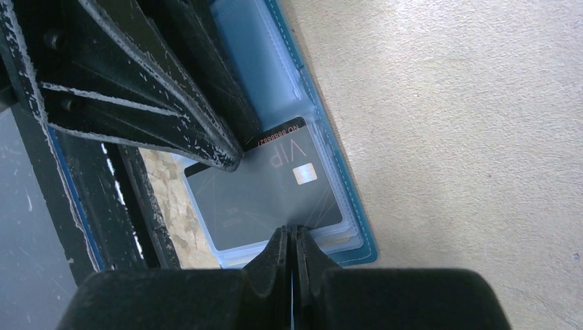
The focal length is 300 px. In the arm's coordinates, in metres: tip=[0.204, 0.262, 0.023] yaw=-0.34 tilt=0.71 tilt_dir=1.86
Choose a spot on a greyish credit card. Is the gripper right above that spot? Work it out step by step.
Greyish credit card: at (276, 194)
Where the gripper would land: (307, 229)
Error right in the picture ≈ -0.013 m
Error up in the picture ≈ 0.021 m
Picture right, in the arm's axes = (cos(yaw), sin(yaw)) = (cos(-0.34), sin(-0.34)) = (0.943, -0.333)
Picture up, in the arm's axes = (-sin(yaw), cos(yaw)) = (0.333, 0.943)
Move = error right · picture right + error up · picture up = -0.013 · (0.943, -0.333) + 0.021 · (0.333, 0.943) = (-0.005, 0.024) m
Target = tip + move = (0.204, 0.262) + (-0.005, 0.024) = (0.199, 0.286) m
Length of the move = √((-0.005)² + 0.024²) = 0.025 m
Lined up (within 0.02 m)? 0.025 ≥ 0.02, so no
